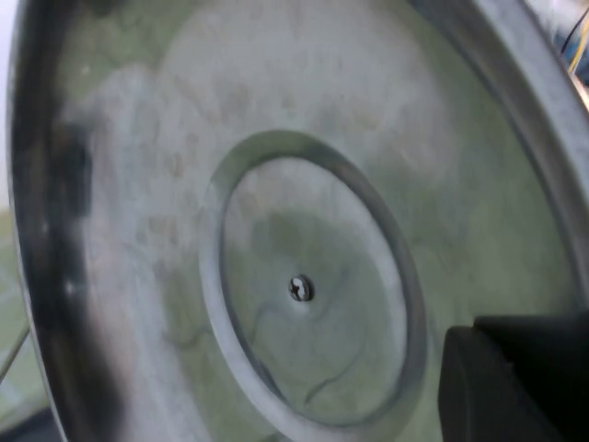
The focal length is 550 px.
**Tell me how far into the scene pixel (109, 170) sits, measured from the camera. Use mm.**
231 mm

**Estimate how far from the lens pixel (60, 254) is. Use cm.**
24.3 cm

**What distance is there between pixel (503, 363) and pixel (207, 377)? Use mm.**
165 mm

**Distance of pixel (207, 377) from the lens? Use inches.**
9.3 in

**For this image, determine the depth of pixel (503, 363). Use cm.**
9.3 cm

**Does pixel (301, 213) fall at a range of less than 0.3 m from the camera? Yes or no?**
yes

